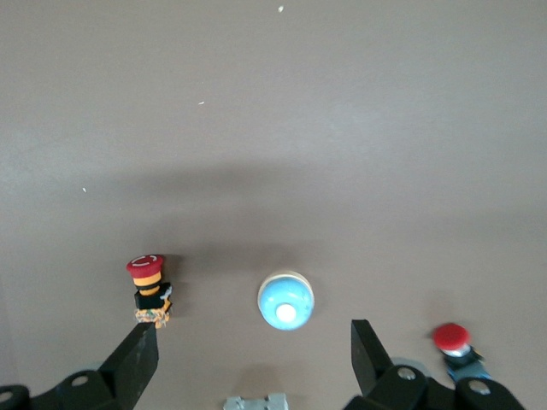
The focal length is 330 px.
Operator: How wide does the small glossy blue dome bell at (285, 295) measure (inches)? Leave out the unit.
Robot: 2.4
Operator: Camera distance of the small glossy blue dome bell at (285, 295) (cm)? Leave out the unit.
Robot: 35.6
